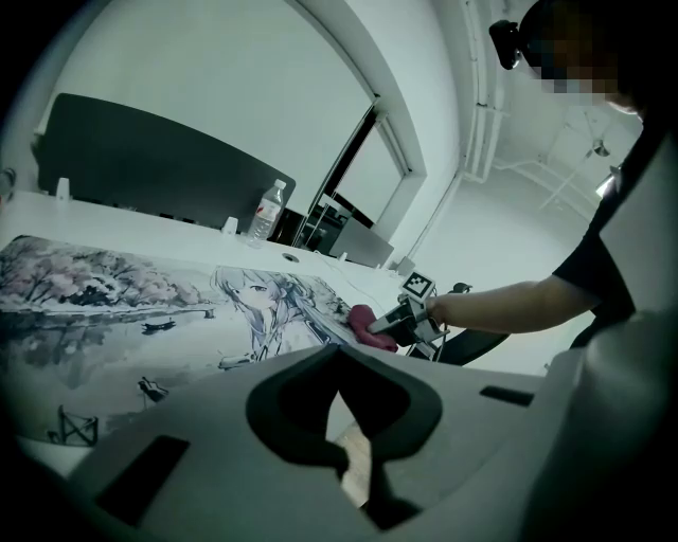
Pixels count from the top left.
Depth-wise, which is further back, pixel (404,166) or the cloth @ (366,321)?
Pixel (404,166)
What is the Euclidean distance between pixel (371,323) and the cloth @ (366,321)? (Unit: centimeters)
1.4 cm
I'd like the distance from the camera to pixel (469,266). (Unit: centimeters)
196.5 cm
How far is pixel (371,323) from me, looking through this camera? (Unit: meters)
0.374 m
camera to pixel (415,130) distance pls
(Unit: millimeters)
836 mm
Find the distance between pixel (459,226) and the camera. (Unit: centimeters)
206.5 cm
